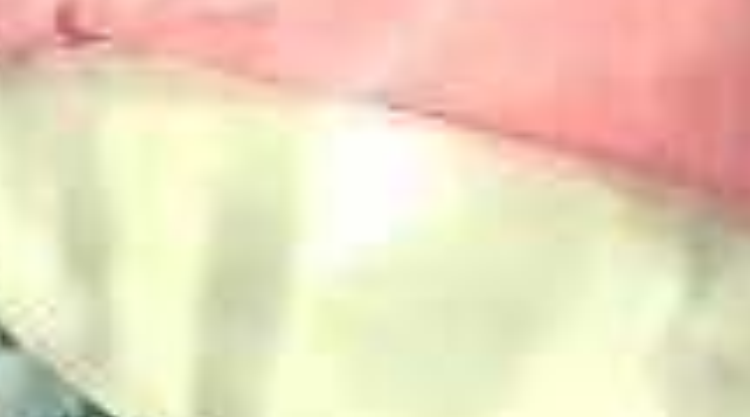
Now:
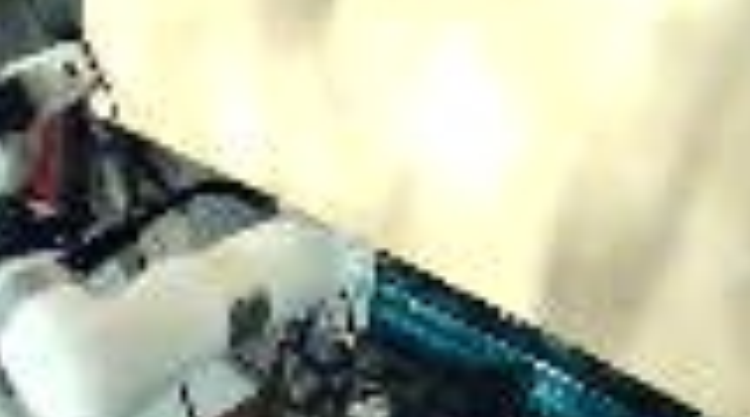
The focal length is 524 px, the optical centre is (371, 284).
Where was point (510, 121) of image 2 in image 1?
[116, 283]
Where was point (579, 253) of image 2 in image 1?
[189, 405]
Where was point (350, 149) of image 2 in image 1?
[37, 296]
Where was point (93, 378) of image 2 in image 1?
out of view
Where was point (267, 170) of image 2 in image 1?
out of view
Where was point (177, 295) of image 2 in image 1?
out of view
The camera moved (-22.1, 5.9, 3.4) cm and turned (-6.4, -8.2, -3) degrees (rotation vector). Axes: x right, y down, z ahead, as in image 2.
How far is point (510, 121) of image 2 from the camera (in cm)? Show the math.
Match in image 1: (116, 283)
Lens distortion: too large to triangulate
Depth: about 33.7 cm
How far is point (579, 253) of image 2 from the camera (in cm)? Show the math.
Match in image 1: (189, 405)
Lens distortion: too large to triangulate
Depth: about 34.2 cm
